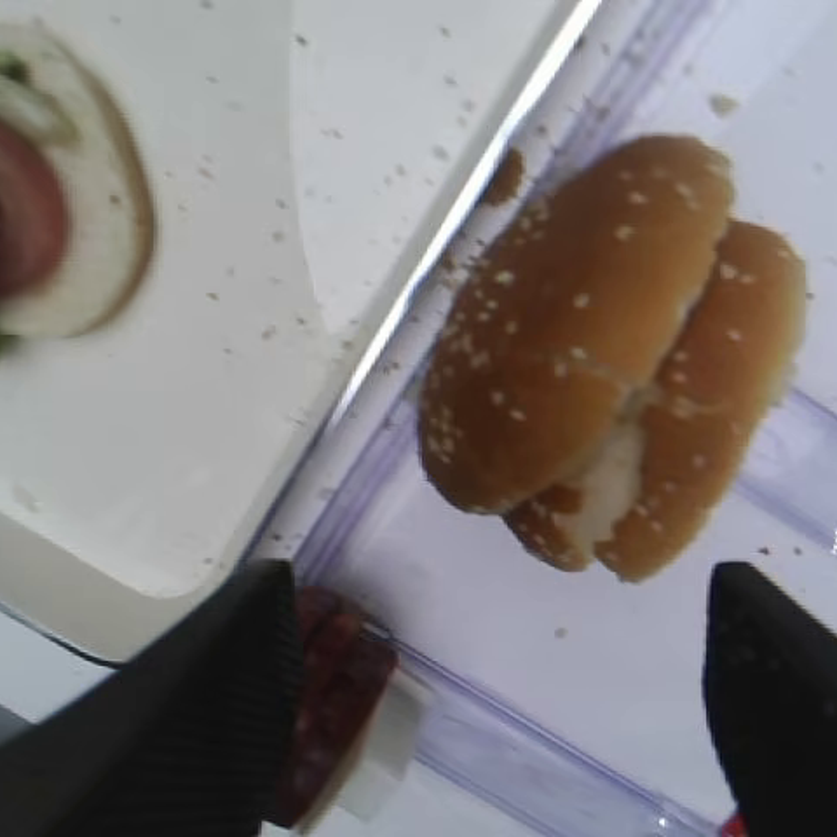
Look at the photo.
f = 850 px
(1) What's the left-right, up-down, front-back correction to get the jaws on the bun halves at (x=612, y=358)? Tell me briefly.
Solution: Estimate: 1.9cm right, 2.7cm up and 3.7cm forward.
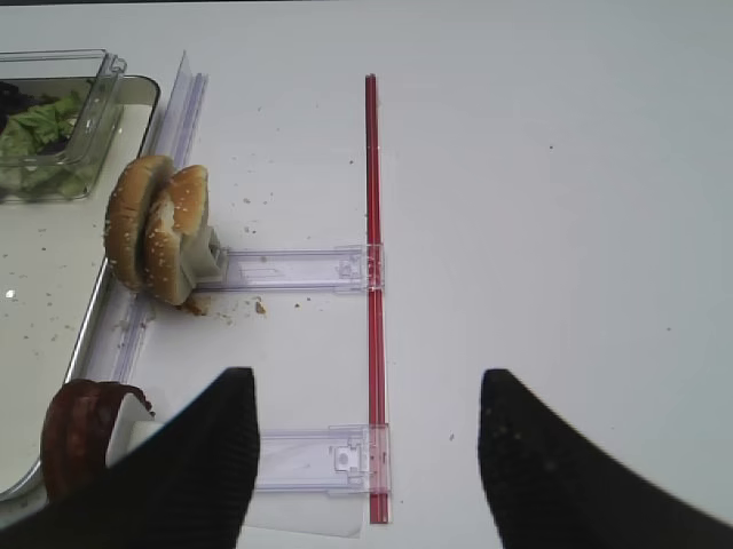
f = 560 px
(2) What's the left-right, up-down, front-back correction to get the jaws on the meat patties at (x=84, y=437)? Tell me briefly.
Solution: Estimate: 13.8cm left, 10.8cm down and 12.5cm forward.
